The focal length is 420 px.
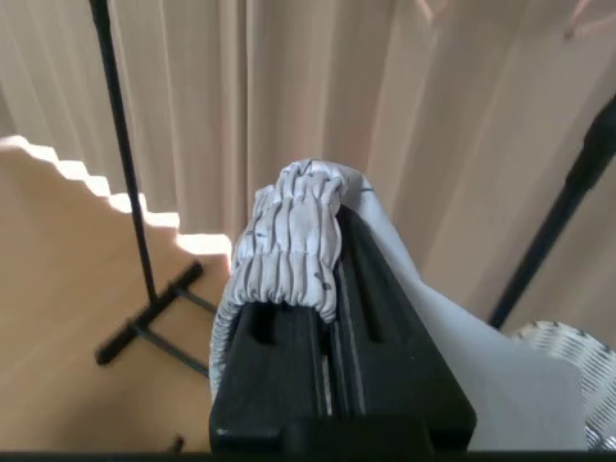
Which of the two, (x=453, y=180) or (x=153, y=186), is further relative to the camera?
(x=153, y=186)

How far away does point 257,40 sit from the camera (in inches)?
31.51

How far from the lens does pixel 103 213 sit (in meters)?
1.367

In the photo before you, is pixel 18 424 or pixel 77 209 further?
pixel 77 209

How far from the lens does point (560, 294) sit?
885mm

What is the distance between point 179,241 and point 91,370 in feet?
1.441

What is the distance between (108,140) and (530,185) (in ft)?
3.674

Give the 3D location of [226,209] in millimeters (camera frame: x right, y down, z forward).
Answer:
(-233, -59, 1181)

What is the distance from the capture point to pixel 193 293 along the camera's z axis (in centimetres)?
115.3

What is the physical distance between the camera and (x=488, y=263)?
932 mm

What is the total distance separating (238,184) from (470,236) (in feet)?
1.862

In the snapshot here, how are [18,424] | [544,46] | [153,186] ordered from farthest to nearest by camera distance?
[153,186]
[18,424]
[544,46]

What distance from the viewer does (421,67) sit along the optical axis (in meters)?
0.731

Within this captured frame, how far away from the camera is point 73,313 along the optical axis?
1096mm

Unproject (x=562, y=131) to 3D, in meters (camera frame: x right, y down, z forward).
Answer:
(0.416, -0.163, 0.702)

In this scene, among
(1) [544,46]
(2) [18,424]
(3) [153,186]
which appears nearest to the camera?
(1) [544,46]

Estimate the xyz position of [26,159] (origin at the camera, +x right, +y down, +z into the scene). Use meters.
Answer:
(-1.085, -0.275, 1.537)

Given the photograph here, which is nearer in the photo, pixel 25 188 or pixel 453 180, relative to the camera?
pixel 453 180

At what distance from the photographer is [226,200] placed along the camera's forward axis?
1.156 m

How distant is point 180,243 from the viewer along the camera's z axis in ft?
4.165

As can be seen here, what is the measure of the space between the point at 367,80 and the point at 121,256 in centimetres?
89.8

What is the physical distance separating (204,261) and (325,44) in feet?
2.365

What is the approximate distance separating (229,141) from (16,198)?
917 mm
